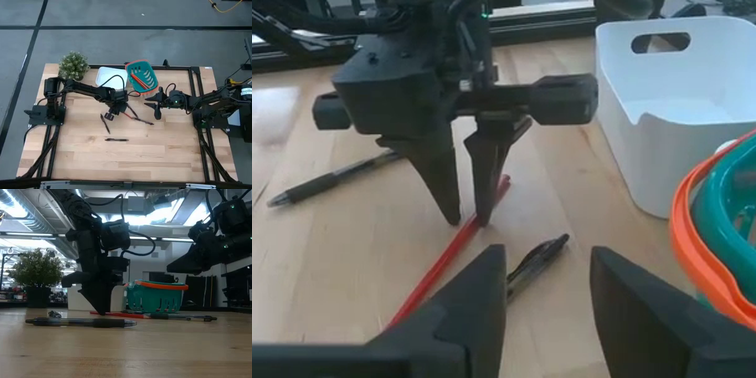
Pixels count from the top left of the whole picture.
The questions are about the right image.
Identify whether the white plastic bin @ [708, 89] is left or right of the gripper in the image.
right
After a 0.2 meters push forward along its pointing axis, is the end effector still shy of the white plastic bin @ [708, 89]? Return a boolean.
true
Tell me whether the hand should shift up or down, as the wrist camera sees it, to point at the white plastic bin @ [708, 89].
up
